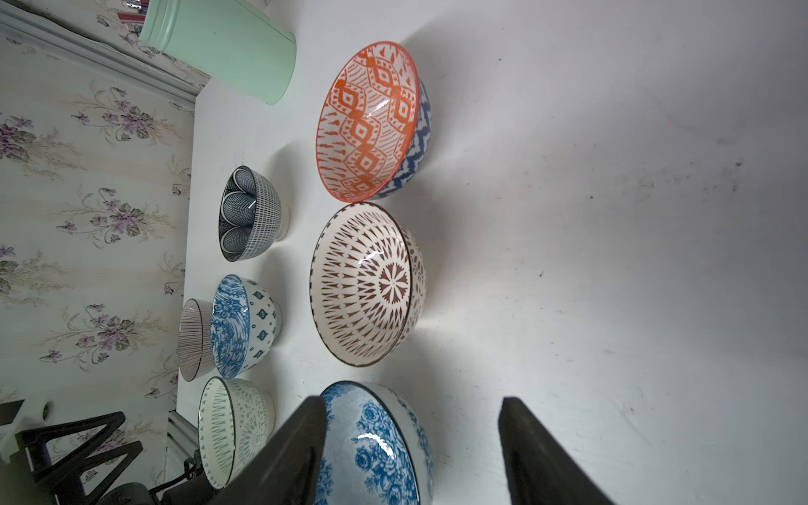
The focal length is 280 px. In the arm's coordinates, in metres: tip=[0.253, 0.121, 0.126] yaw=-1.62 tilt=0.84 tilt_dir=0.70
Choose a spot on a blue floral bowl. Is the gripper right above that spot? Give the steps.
Blue floral bowl: at (259, 325)
Going straight down, the gripper lands at: (516, 350)
Offset right in the image ≈ -0.273 m
Offset up in the image ≈ -0.002 m
Image right, in the arm's axes = (cos(yaw), sin(yaw)) = (cos(-1.62), sin(-1.62)) = (-0.049, -0.999)
Image up, in the arm's axes = (-sin(yaw), cos(yaw)) = (0.999, -0.049)
Move = offset right · image right + offset up · image up = -0.273 · (-0.049, -0.999) + (-0.002) · (0.999, -0.049) = (0.011, 0.273) m
Target = tip + move = (0.253, 0.121) + (0.011, 0.273) = (0.264, 0.394) m
Distance to move = √(0.011² + 0.273²) = 0.273 m
Lined up (within 0.02 m)? 0.273 ≥ 0.02, so no
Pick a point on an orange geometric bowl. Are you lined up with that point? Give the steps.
Orange geometric bowl: at (368, 116)
Going straight down, the gripper lands at: (516, 350)
Offset right in the image ≈ -0.122 m
Offset up in the image ≈ 0.188 m
Image right, in the arm's axes = (cos(yaw), sin(yaw)) = (cos(-1.62), sin(-1.62)) = (-0.049, -0.999)
Image up, in the arm's axes = (-sin(yaw), cos(yaw)) = (0.999, -0.049)
Move = offset right · image right + offset up · image up = -0.122 · (-0.049, -0.999) + 0.188 · (0.999, -0.049) = (0.194, 0.113) m
Target = tip + move = (0.253, 0.121) + (0.194, 0.113) = (0.447, 0.234) m
Distance to move = √(0.194² + 0.113²) = 0.225 m
Lined up (within 0.02 m)? 0.225 ≥ 0.02, so no
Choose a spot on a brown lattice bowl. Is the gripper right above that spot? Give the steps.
Brown lattice bowl: at (368, 276)
Going straight down, the gripper lands at: (516, 350)
Offset right in the image ≈ -0.125 m
Offset up in the image ≈ 0.048 m
Image right, in the arm's axes = (cos(yaw), sin(yaw)) = (cos(-1.62), sin(-1.62)) = (-0.049, -0.999)
Image up, in the arm's axes = (-sin(yaw), cos(yaw)) = (0.999, -0.049)
Move = offset right · image right + offset up · image up = -0.125 · (-0.049, -0.999) + 0.048 · (0.999, -0.049) = (0.054, 0.123) m
Target = tip + move = (0.253, 0.121) + (0.054, 0.123) = (0.307, 0.244) m
Distance to move = √(0.054² + 0.123²) = 0.134 m
Lined up (within 0.02 m)? 0.134 ≥ 0.02, so no
